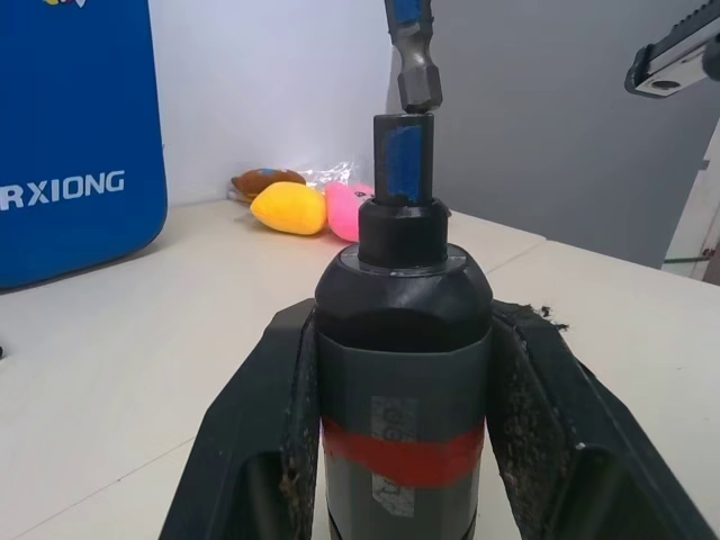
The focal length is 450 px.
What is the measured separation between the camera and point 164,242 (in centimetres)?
48.1

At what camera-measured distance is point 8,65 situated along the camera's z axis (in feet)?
1.013

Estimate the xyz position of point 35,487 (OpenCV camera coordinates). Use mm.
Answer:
(-143, 96, 193)

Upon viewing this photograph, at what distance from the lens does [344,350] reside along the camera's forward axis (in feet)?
0.249

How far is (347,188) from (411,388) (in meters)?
0.467

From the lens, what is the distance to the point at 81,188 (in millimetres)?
369

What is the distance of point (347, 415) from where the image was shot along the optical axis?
0.080 meters

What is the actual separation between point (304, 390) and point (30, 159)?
14.74 inches

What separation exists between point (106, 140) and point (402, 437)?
0.397m

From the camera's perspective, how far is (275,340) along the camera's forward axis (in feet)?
0.247

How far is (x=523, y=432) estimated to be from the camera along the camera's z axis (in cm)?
6.8

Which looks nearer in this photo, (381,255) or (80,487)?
(381,255)

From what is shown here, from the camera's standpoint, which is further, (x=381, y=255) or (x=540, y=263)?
(x=540, y=263)

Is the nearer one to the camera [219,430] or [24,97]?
[219,430]

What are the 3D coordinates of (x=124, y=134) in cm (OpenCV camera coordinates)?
(-20.7, -11.9, 38.4)

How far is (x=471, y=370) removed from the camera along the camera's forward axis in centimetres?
7.6

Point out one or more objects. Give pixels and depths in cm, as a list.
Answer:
- electric screwdriver (403,339): 7.2 cm
